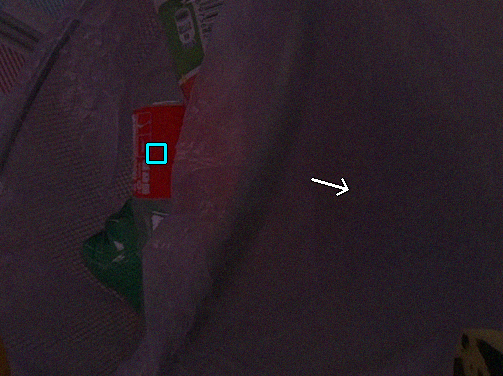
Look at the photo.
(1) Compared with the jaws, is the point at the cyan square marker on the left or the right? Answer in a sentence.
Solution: The point at the cyan square marker is positioned to the gripper's left.
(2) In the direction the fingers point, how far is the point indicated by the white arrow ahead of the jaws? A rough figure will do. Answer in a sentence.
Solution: Counting only the direction the gripper points, the point indicated by the white arrow is ahead of the jaw tips by 4cm.
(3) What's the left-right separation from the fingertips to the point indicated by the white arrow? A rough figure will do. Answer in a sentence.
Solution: The TCP must translate sideways to align with the point indicated by the white arrow, by 3cm right.
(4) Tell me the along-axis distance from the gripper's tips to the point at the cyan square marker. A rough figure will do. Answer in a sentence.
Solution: Ignoring sideways offset, the point at the cyan square marker is ahead of the fingertips along the tool axis by 14cm.
